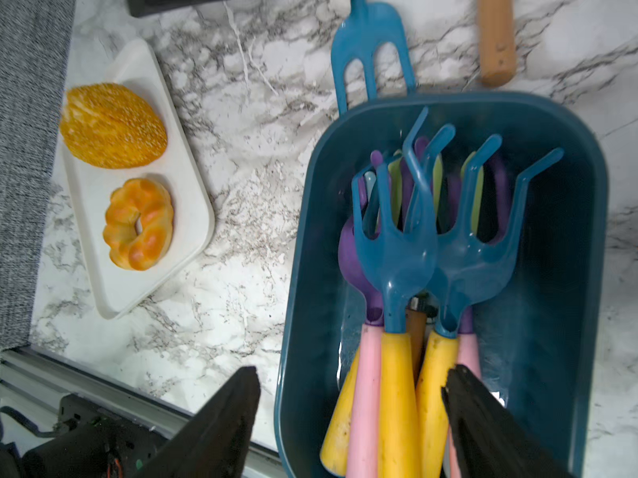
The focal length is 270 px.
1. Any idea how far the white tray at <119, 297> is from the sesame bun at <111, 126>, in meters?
Approximately 0.203 metres
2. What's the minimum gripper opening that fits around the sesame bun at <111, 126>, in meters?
Approximately 0.130 metres
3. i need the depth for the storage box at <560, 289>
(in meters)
Approximately 0.151 metres
